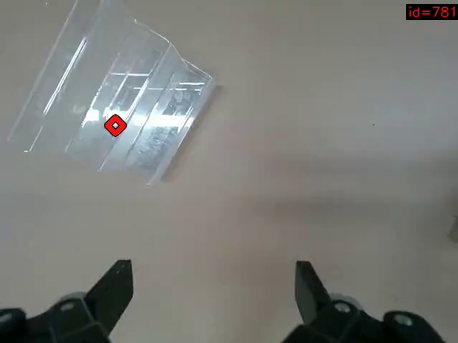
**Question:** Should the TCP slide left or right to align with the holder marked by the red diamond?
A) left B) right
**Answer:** A) left

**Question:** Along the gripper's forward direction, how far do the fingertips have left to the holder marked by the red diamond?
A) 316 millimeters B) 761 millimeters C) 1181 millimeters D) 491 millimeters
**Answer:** A) 316 millimeters

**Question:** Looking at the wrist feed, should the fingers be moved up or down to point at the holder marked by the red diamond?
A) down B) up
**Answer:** B) up

